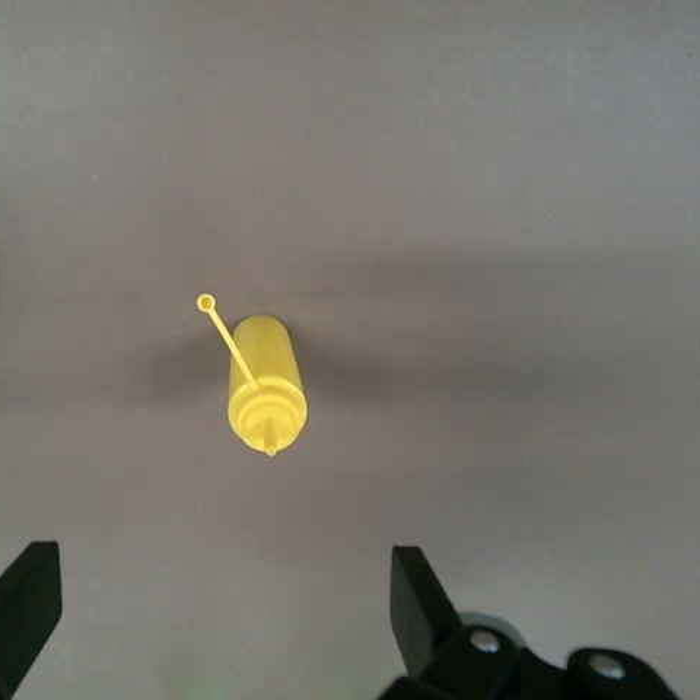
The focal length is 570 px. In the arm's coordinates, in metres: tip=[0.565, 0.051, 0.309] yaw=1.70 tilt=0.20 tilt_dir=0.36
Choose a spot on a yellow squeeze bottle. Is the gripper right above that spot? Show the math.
Yellow squeeze bottle: pixel (266, 387)
Spot straight below the gripper: (232, 310)
Gap right in the image ≈ 0.020 m
Gap up in the image ≈ -0.013 m
Image right, in the arm's axes = (cos(yaw), sin(yaw)) = (cos(1.70), sin(1.70)) = (-0.129, 0.992)
Image up, in the arm's axes = (-sin(yaw), cos(yaw)) = (-0.992, -0.129)
Move = gap right · image right + gap up · image up = 0.020 · (-0.129, 0.992) + (-0.013) · (-0.992, -0.129) = (0.010, 0.022) m
Target = tip + move = (0.565, 0.051) + (0.010, 0.022) = (0.575, 0.073) m
Length of the move = √(0.010² + 0.022²) = 0.024 m
Lined up (within 0.02 m)? 0.024 ≥ 0.02, so no
